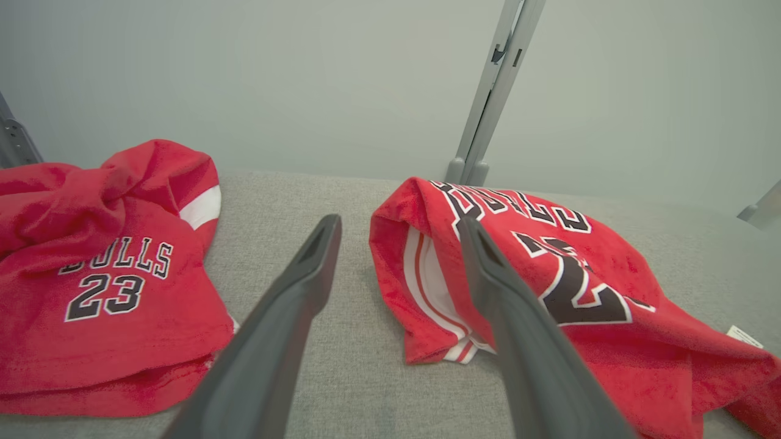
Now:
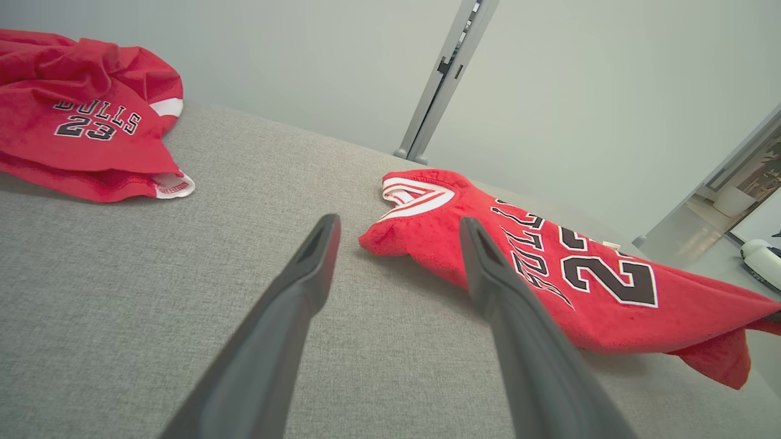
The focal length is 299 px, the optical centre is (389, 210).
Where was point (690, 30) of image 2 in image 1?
out of view
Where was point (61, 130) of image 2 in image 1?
[73, 312]
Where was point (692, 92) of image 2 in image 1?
out of view
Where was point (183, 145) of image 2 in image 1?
[231, 264]
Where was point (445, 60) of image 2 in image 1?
[500, 47]
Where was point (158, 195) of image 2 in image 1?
hidden
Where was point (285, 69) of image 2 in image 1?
[318, 98]
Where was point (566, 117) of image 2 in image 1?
[654, 86]
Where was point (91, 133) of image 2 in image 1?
[112, 303]
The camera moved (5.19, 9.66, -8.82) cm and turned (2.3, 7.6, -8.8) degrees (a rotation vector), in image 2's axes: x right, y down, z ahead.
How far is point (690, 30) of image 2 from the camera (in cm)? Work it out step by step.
Same point in image 1: out of view, so can't triangulate
Estimated depth ≈ 71.6 cm
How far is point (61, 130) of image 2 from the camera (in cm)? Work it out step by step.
Same point in image 1: (73, 312)
Lens distortion: too large to triangulate
Estimated depth ≈ 21.9 cm
